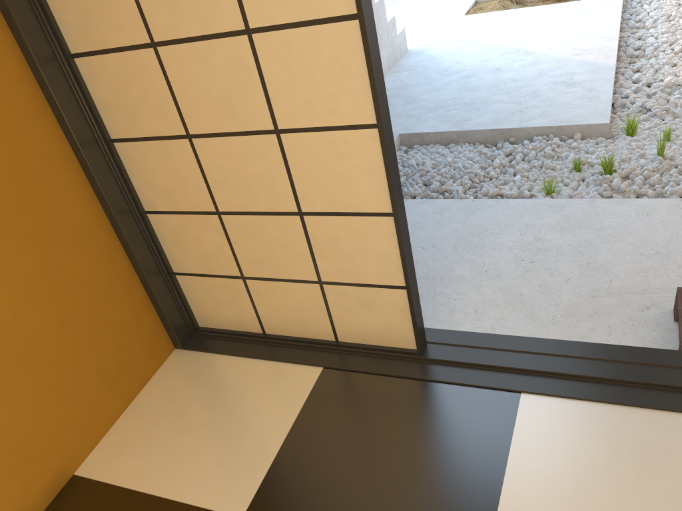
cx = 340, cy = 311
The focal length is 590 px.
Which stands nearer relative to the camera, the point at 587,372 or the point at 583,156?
the point at 587,372

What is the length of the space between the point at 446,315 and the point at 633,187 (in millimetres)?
1191

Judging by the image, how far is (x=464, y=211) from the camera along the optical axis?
2.89 m

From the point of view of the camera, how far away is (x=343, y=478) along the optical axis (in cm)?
166

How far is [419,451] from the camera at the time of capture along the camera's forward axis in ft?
5.51

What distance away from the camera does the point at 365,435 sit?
1.76 metres

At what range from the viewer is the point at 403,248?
66.8 inches

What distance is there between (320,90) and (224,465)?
111 centimetres

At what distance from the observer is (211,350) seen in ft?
7.32

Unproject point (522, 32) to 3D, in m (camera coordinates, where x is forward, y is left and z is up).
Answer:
(4.73, -1.46, 2.25)

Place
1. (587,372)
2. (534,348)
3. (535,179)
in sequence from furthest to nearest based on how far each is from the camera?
(535,179) > (534,348) > (587,372)

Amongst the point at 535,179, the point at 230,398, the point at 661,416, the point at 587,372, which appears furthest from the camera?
the point at 535,179

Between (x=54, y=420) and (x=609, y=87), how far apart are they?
3.47 m

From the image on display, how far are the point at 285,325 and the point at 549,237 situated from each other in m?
1.26

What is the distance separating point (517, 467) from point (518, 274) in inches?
41.6

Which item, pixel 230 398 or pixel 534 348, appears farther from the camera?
pixel 230 398

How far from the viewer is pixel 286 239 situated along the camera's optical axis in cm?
186

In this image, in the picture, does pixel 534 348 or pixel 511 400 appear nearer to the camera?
pixel 511 400

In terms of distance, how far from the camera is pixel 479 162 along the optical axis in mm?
3312

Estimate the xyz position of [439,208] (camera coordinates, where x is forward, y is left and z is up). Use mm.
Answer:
(2967, -499, 517)

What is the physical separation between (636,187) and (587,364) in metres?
1.34

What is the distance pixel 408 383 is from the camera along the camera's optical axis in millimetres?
1893

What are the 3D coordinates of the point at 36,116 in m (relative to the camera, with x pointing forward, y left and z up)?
(1.67, 0.87, 0.56)
